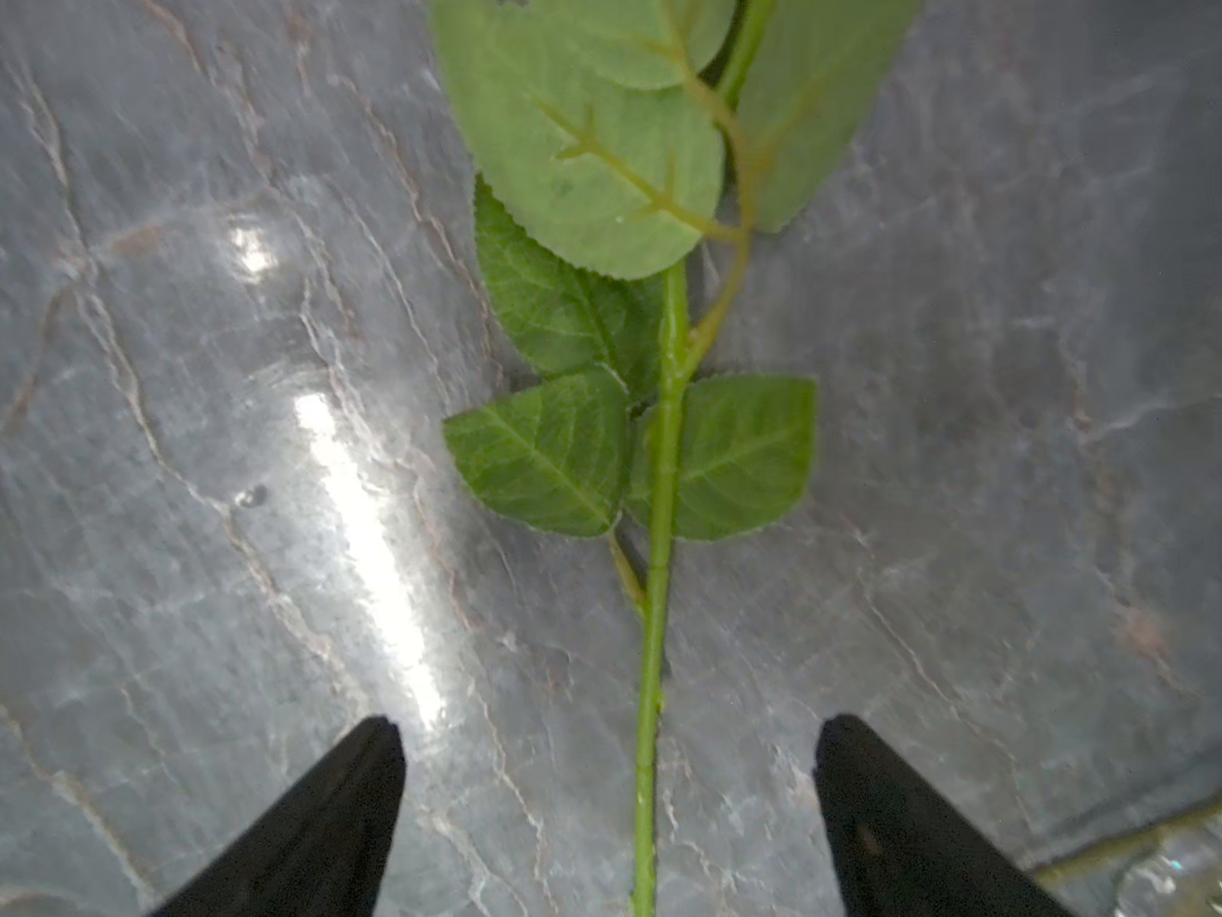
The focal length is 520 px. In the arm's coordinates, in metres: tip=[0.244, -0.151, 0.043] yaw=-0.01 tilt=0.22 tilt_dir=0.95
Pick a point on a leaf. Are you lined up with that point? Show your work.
Leaf: at (749, 425)
Spot straight below the gripper: (582, 628)
Error right in the image: about 0.037 m
Error up in the image: about 0.049 m
Image right, in the arm's axes = (cos(yaw), sin(yaw)) = (cos(-0.01), sin(-0.01)) = (1.000, -0.010)
Image up, in the arm's axes = (-sin(yaw), cos(yaw)) = (0.010, 1.000)
Move = error right * image right + error up * image up = 0.037 * (1.000, -0.010) + 0.049 * (0.010, 1.000) = (0.037, 0.049) m
Target = tip + move = (0.244, -0.151) + (0.037, 0.049) = (0.281, -0.102) m
Length of the move = sqrt(0.037^2 + 0.049^2) = 0.061 m
Lined up (within 0.02 m)? 0.061 >= 0.02, so no
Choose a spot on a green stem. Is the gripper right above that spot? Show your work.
Green stem: at (673, 319)
Spot straight below the gripper: (582, 628)
Error right in the image: about 0.019 m
Error up in the image: about 0.070 m
Image right, in the arm's axes = (cos(yaw), sin(yaw)) = (cos(-0.01), sin(-0.01)) = (1.000, -0.010)
Image up, in the arm's axes = (-sin(yaw), cos(yaw)) = (0.010, 1.000)
Move = error right * image right + error up * image up = 0.019 * (1.000, -0.010) + 0.070 * (0.010, 1.000) = (0.020, 0.070) m
Target = tip + move = (0.244, -0.151) + (0.020, 0.070) = (0.264, -0.081) m
Length of the move = sqrt(0.020^2 + 0.070^2) = 0.073 m
Lined up (within 0.02 m)? 0.073 >= 0.02, so no
